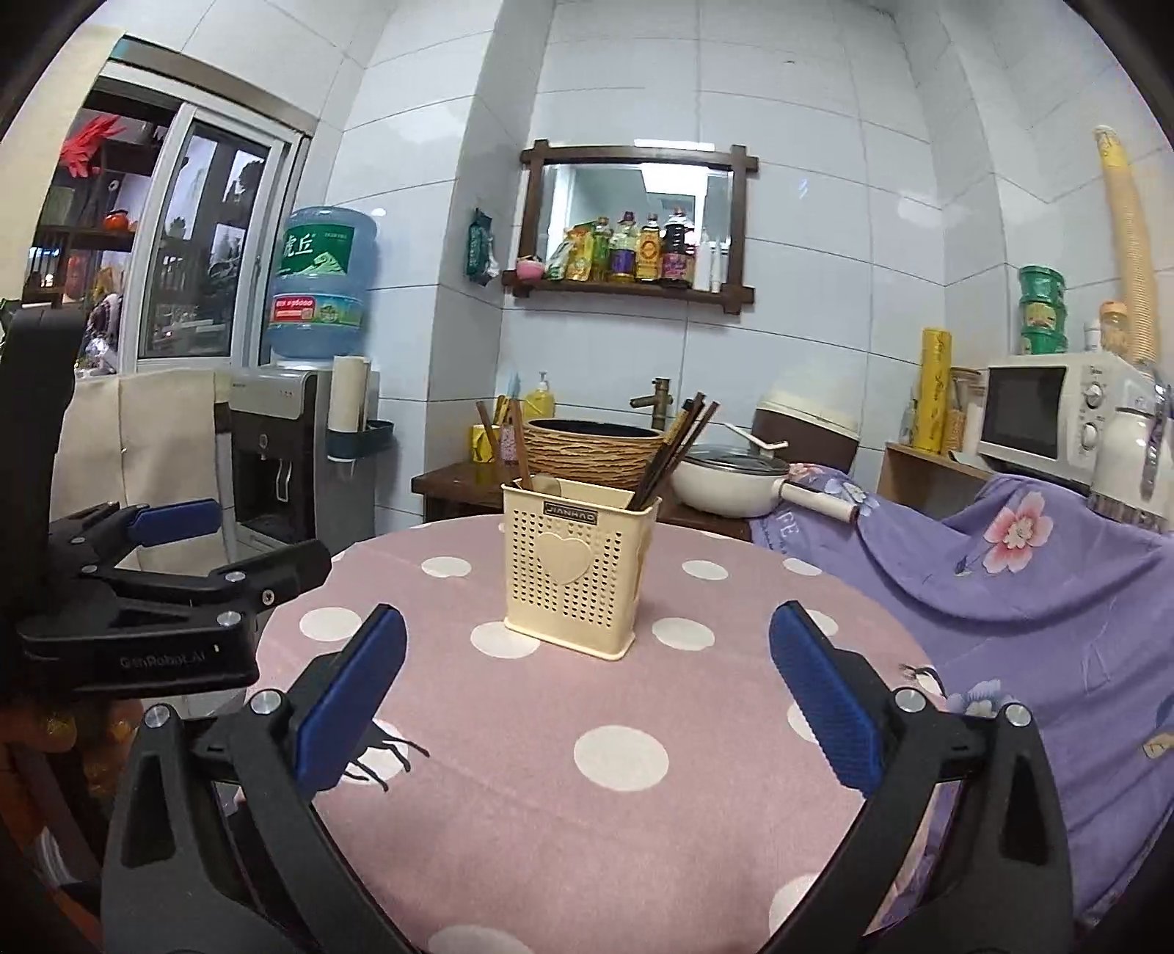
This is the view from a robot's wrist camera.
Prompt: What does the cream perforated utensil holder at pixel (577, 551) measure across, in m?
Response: The cream perforated utensil holder at pixel (577, 551) is approximately 0.136 m in width.

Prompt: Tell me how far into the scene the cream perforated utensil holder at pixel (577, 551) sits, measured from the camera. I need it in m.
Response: The depth of the cream perforated utensil holder at pixel (577, 551) is 0.411 m.

